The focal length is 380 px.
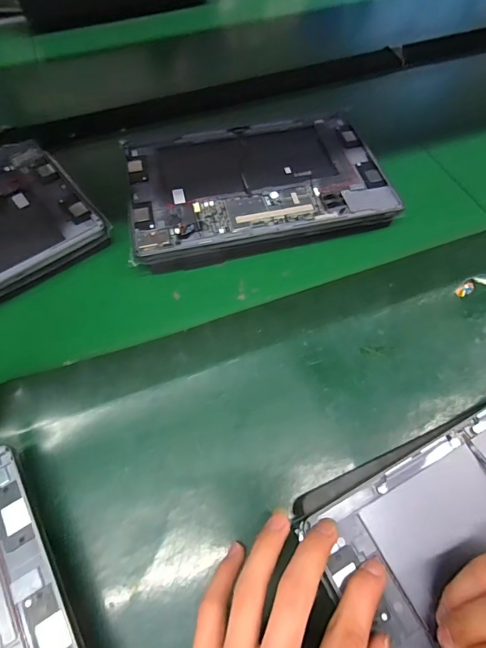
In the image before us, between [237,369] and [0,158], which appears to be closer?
[237,369]

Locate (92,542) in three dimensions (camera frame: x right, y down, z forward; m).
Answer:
(-0.098, 0.142, 0.249)

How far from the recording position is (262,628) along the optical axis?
18.7 centimetres

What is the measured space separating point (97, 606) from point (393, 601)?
0.577 ft

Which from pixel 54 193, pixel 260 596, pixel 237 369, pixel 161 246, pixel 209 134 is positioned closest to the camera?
pixel 260 596

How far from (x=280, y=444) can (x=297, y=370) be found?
0.06m

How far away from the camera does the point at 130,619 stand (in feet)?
0.76

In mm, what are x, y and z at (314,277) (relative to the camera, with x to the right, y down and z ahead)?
(65, -42, 347)

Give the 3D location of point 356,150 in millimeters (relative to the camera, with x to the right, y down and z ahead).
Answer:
(122, -186, 409)

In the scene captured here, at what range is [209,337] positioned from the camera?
315 mm

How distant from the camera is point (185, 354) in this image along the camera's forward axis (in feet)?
1.01

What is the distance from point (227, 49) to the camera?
3.117ft

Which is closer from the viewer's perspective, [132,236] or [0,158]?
[132,236]

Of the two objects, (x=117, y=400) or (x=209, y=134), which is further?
(x=209, y=134)

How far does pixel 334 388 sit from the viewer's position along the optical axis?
0.978 ft

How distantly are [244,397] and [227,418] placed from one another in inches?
0.79

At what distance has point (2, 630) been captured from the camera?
0.675 feet

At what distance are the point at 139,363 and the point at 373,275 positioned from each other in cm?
21.7

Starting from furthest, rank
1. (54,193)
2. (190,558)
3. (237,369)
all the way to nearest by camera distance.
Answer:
(54,193) → (237,369) → (190,558)

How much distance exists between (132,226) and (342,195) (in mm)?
204

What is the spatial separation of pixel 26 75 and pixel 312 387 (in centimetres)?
82.1

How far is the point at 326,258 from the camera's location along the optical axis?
14.02 inches

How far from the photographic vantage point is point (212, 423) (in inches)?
11.12
